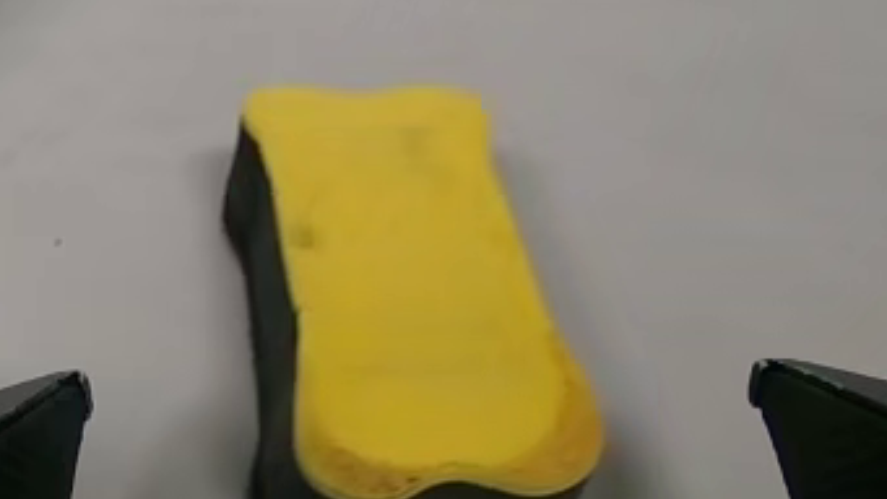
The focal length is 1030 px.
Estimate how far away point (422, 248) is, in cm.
12.3
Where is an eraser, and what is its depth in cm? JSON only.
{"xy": [404, 305], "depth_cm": 11.7}
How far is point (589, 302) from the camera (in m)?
0.148
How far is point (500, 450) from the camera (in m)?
0.105
